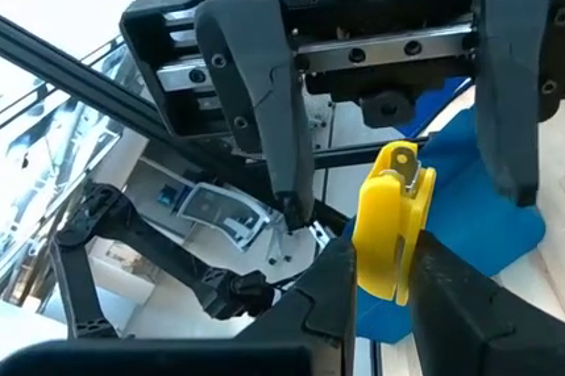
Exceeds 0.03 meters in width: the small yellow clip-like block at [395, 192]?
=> no
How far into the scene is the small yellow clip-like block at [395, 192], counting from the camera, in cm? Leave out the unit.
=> 9.2
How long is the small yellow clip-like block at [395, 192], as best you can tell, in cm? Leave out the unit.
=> 3.8
